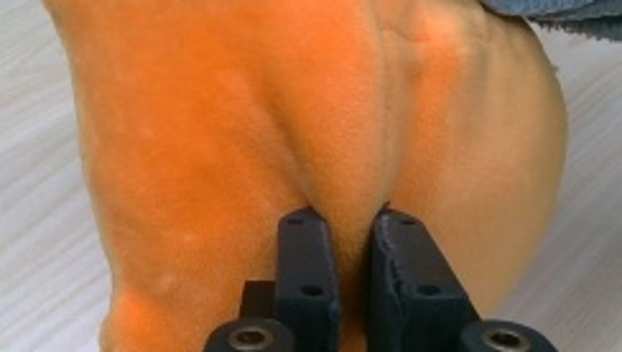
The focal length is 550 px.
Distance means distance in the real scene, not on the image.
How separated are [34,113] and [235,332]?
0.701ft

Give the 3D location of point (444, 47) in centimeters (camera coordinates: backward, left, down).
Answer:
(-10.7, -2.5, -2.4)

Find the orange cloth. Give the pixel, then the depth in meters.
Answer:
(268, 85), 0.099 meters

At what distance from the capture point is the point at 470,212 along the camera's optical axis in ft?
0.393

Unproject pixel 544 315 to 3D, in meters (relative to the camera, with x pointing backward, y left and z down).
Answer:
(-0.182, -0.078, 0.046)

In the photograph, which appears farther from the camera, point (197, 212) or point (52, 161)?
point (52, 161)

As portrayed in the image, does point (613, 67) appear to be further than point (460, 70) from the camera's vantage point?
Yes

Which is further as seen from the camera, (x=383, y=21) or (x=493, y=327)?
(x=383, y=21)

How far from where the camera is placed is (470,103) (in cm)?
11.1

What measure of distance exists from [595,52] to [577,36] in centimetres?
1.3

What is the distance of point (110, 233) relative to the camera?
0.109 metres

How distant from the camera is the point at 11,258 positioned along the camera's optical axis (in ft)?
0.649

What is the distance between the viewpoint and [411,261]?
0.084m

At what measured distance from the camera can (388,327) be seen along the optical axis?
0.271 feet

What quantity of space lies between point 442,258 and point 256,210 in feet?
0.117

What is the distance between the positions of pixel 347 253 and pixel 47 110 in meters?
0.199

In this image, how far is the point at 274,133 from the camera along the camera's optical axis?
0.329 feet

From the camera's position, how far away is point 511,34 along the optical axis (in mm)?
123
